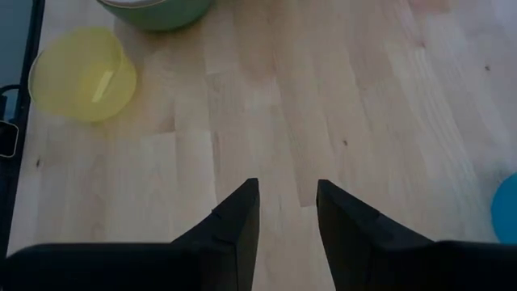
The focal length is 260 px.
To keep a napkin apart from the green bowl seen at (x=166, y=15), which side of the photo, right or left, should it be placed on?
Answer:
right
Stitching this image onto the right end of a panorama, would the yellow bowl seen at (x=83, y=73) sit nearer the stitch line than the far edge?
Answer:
yes
